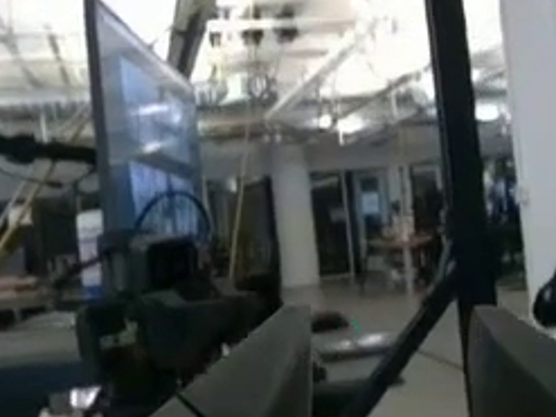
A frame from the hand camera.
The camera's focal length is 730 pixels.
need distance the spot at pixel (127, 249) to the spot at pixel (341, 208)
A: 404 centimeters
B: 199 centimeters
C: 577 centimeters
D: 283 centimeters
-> A: 404 centimeters
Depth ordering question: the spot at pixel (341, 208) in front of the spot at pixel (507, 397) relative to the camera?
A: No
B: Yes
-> A: No
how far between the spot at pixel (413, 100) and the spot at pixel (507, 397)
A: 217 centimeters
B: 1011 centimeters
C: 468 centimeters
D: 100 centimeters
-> C: 468 centimeters
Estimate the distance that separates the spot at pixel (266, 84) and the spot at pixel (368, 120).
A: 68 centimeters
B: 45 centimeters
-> A: 68 centimeters
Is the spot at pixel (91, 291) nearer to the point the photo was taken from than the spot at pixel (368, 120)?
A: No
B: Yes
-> B: Yes
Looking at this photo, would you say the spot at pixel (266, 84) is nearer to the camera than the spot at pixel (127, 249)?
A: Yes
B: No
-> B: No
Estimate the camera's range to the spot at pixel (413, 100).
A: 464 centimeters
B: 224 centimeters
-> A: 464 centimeters
